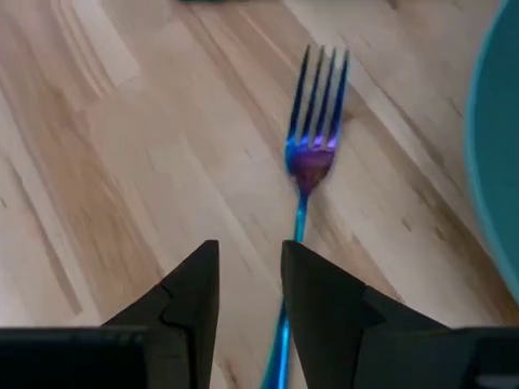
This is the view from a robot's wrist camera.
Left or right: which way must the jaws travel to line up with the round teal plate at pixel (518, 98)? right
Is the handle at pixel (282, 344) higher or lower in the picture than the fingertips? lower
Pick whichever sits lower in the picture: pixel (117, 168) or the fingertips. the fingertips
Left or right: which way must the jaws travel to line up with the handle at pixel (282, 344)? right
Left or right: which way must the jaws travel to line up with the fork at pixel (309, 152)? right
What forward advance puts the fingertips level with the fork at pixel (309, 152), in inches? 3.0 inches
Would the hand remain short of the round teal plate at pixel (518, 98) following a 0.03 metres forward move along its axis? yes
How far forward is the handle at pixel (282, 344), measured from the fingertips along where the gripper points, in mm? 32 millimetres
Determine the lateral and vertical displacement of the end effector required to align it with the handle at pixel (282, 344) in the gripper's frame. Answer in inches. 0.7 inches right, 2.5 inches down
